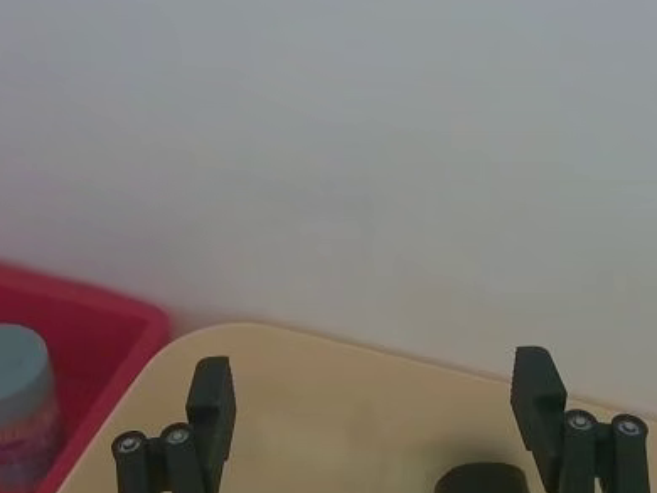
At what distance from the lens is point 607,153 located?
267mm

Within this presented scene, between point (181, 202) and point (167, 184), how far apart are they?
12 mm

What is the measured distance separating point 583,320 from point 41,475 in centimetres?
28.5

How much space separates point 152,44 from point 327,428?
22.6 cm

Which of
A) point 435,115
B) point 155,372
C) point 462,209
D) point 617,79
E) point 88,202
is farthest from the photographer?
point 88,202

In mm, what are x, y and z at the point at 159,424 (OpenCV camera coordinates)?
(-87, 92, 341)

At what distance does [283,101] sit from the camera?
0.297 metres

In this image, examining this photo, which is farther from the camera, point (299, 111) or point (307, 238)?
point (307, 238)

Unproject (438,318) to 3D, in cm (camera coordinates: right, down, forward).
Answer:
(5.7, 3.7, 34.1)

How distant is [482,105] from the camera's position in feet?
0.888

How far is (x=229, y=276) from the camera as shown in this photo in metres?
0.364

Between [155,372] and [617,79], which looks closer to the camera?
[617,79]

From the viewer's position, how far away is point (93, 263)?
1.258 feet

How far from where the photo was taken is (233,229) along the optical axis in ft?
1.140

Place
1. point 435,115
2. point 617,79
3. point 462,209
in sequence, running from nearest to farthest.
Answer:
point 617,79 < point 435,115 < point 462,209

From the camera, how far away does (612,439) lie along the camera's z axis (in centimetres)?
14.2

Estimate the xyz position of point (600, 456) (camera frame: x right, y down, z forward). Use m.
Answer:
(0.060, 0.046, 0.143)

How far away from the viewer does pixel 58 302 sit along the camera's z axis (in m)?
0.373

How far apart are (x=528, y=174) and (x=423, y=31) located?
0.249 feet

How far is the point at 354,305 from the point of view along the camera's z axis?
353mm

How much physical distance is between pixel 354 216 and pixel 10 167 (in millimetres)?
191

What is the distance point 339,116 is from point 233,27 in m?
0.059
